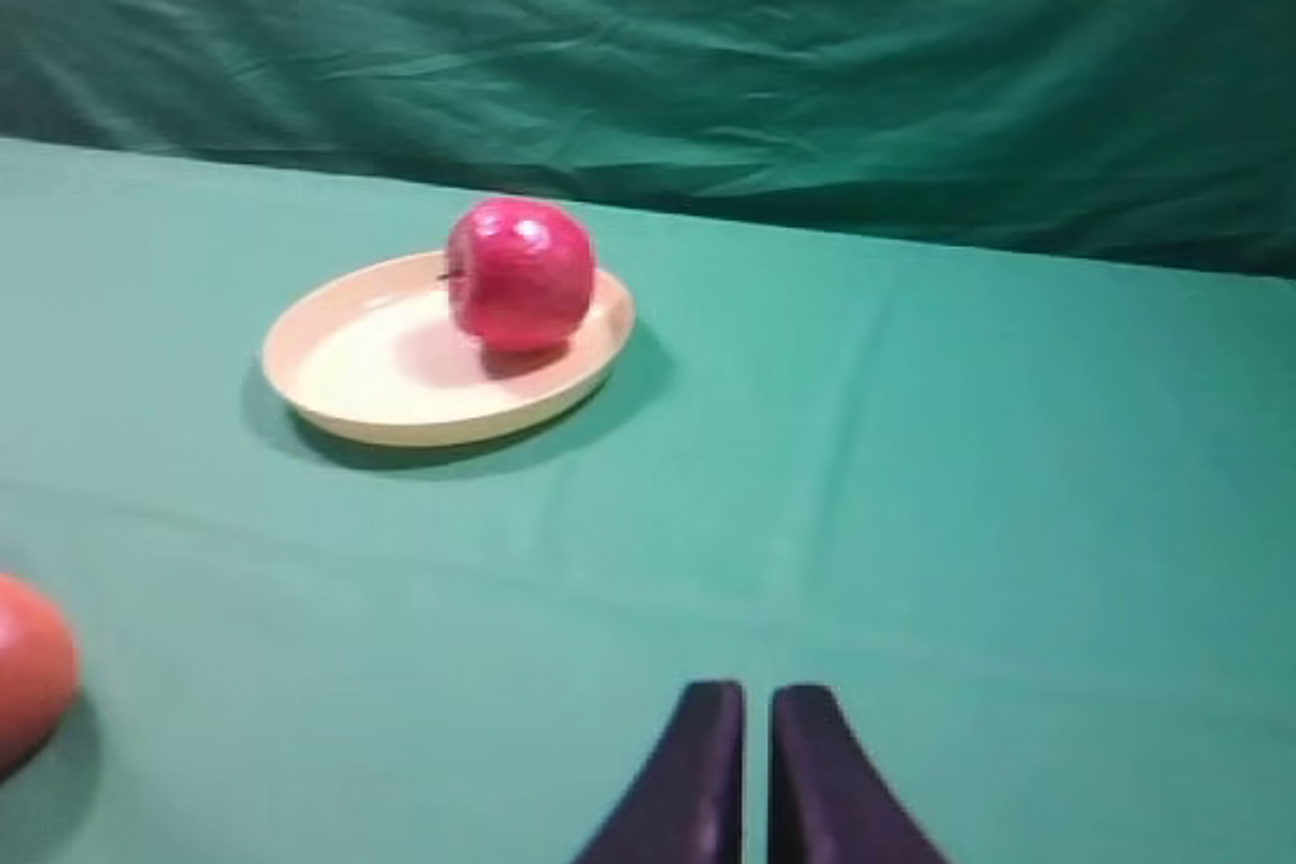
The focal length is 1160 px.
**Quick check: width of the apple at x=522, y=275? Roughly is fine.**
0.07 m.

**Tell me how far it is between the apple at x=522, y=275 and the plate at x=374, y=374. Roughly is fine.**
0.10 m.

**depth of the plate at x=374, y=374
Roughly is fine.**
0.60 m.

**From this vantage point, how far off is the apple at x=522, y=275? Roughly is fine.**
0.56 m.

